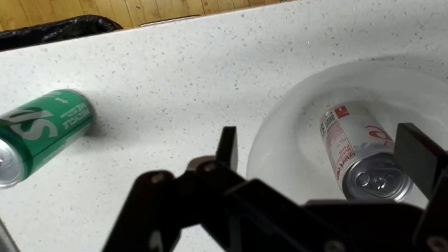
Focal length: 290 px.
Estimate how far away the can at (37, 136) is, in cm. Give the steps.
Real size ≈ 5.3 cm
Edge pixels: (16, 108), (53, 156)
Size in pixels = √((53 − 16)² + (156 − 108)²) = 61 px
Distance from the camera = focal length × real size / size in pixels = 290 × 5.3 / 61 = 25.2 cm
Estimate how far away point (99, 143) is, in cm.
34.9
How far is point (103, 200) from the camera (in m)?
0.381
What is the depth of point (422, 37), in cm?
28.8
